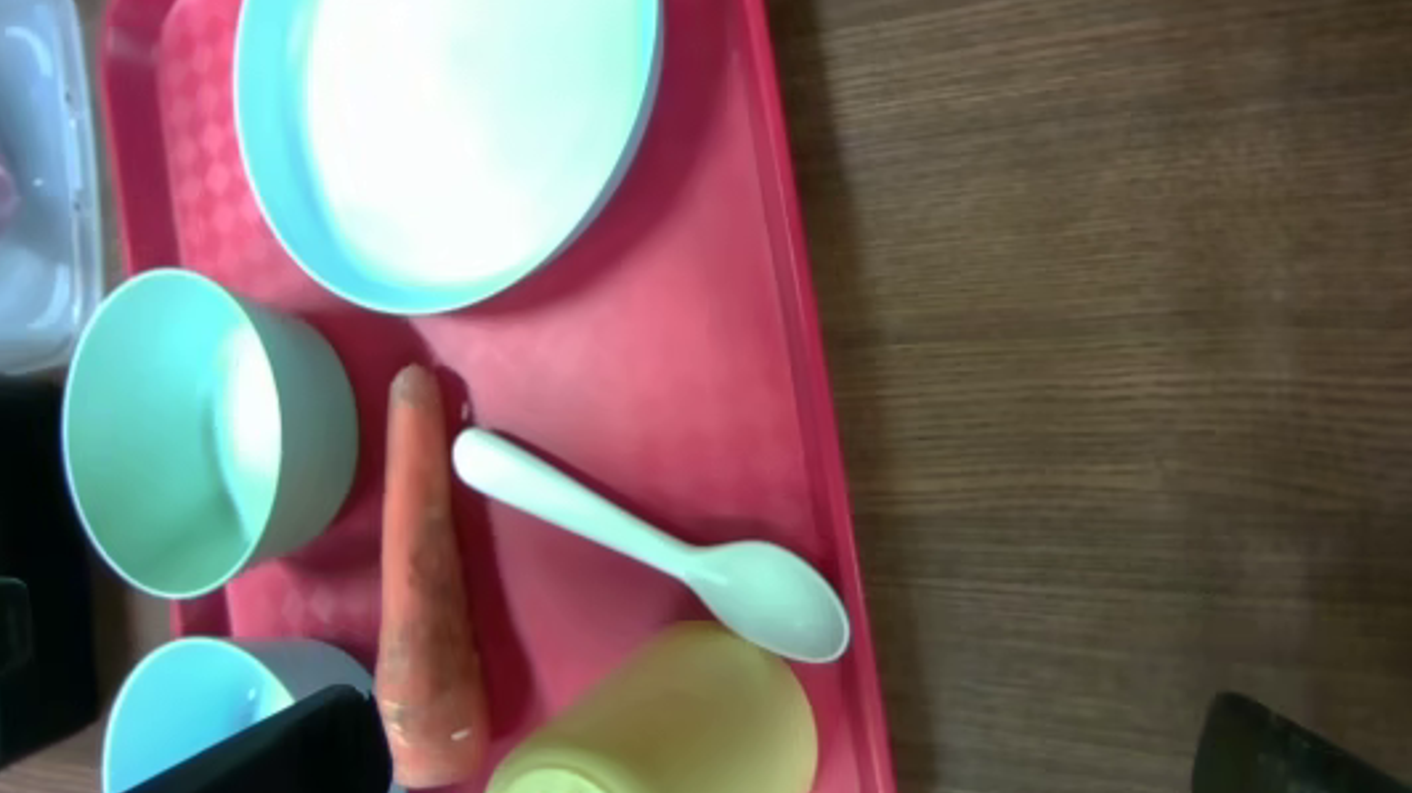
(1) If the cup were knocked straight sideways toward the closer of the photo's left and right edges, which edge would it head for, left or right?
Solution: Left
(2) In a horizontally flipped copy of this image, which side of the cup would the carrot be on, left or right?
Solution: Left
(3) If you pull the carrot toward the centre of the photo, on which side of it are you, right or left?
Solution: Right
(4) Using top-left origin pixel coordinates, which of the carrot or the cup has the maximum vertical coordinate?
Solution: The carrot
